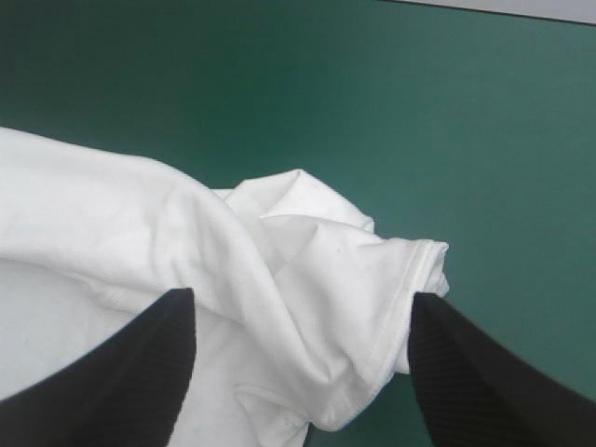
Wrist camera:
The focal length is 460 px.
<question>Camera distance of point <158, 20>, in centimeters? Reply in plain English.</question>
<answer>The distance from the camera to point <158, 20> is 37.0 centimeters.</answer>
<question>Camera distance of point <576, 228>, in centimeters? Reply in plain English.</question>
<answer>The distance from the camera to point <576, 228> is 26.9 centimeters.</answer>
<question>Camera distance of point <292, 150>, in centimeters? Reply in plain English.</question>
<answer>The distance from the camera to point <292, 150> is 31.5 centimeters.</answer>
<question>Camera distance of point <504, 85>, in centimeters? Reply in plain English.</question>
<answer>The distance from the camera to point <504, 85> is 30.4 centimeters.</answer>
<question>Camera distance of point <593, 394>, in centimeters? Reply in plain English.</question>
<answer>The distance from the camera to point <593, 394> is 24.1 centimeters.</answer>
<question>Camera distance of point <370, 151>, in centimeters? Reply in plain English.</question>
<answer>The distance from the camera to point <370, 151> is 30.6 centimeters.</answer>
